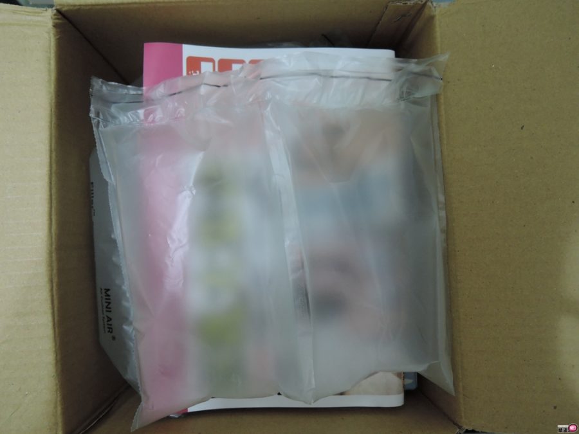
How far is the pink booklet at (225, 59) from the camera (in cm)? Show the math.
Edge pixels: (272, 49), (272, 406)
True span ≈ 29.4 cm
Apparent span = 406 - 49 = 357 px
Focal length ≈ 400 px
Distance from the camera = focal length × true span / apparent span = 400 × 29.4 / 357 = 32.9 cm
